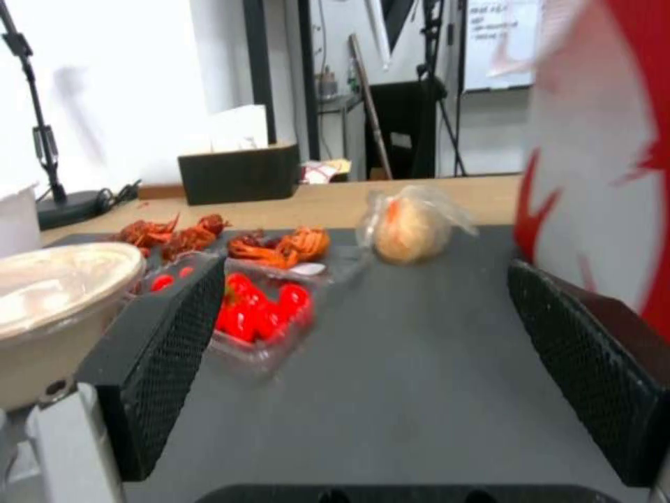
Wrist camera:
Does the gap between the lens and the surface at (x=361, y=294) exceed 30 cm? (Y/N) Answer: Y
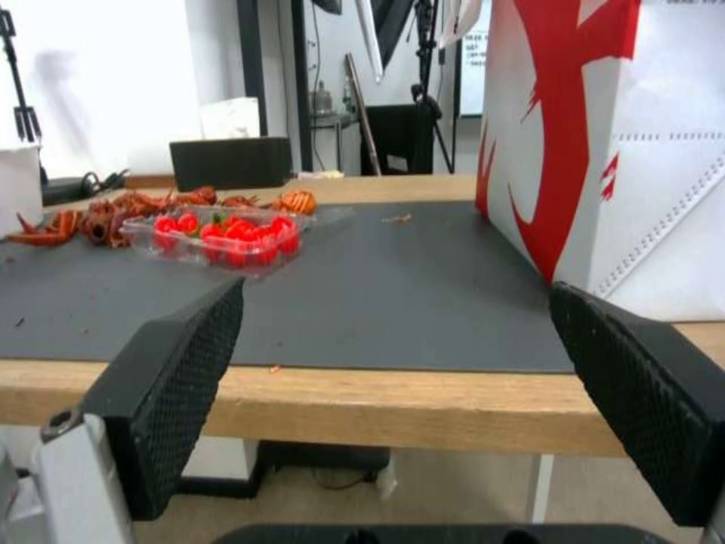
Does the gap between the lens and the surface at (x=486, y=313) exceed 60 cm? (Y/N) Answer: N
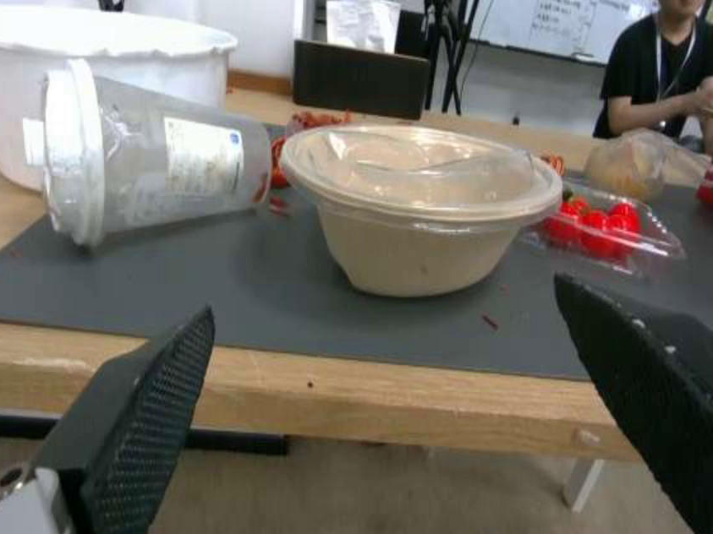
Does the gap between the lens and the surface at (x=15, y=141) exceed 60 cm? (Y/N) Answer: N
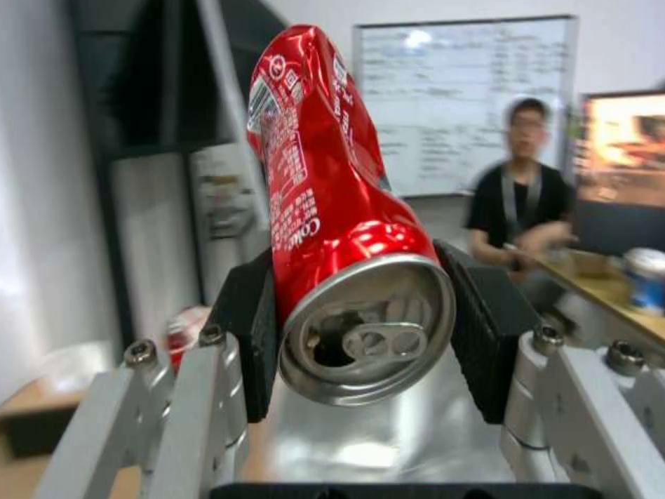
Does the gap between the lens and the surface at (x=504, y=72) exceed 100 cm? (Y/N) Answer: Y
